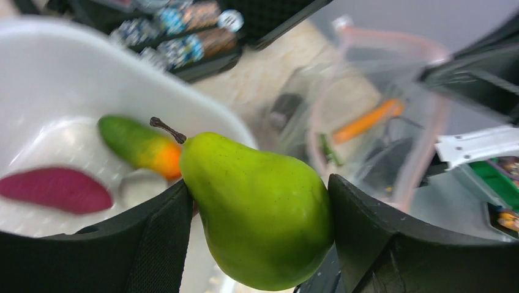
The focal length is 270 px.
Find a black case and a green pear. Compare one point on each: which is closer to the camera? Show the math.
Black case: at (271, 15), depth ≈ 47.7 cm
Green pear: at (258, 191), depth ≈ 11.9 cm
Compare the depths: 11.9 < 47.7
Answer: green pear
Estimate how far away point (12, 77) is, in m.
0.254
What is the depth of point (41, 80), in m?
0.279
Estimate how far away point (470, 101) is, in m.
0.212
